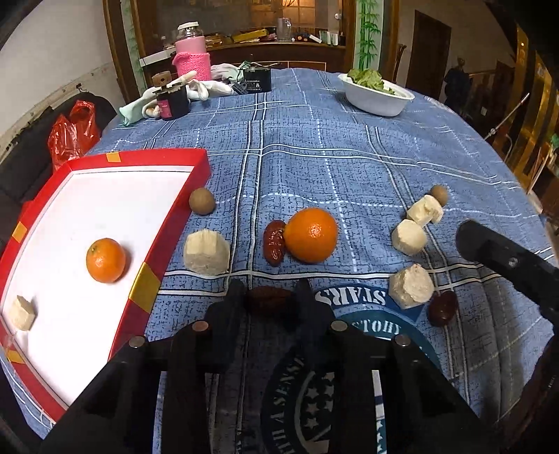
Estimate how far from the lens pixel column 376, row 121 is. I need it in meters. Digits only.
0.289
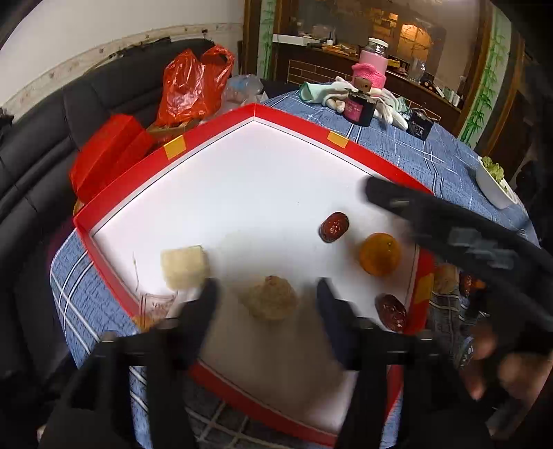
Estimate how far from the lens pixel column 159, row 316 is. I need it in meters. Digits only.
0.095
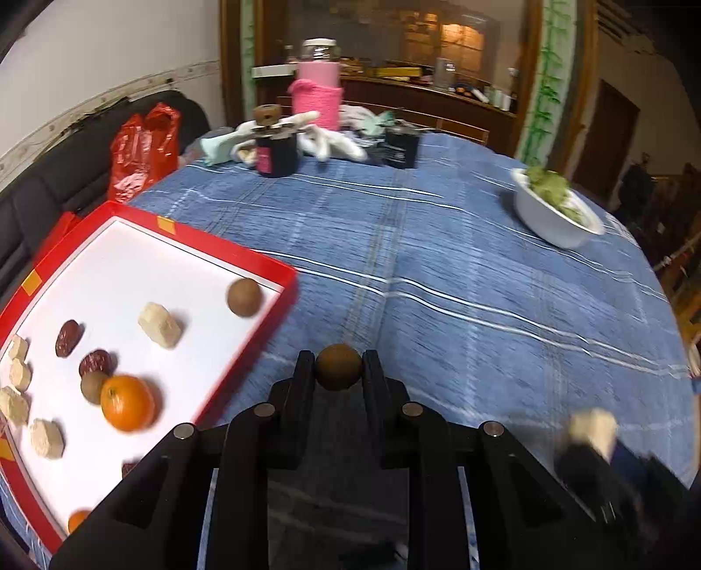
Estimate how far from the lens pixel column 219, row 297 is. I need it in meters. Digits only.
0.173
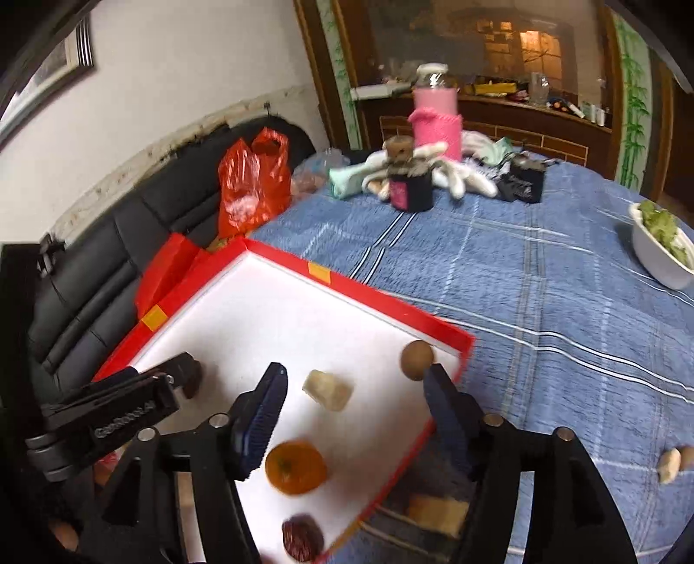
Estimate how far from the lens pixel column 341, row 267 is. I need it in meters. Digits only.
0.257
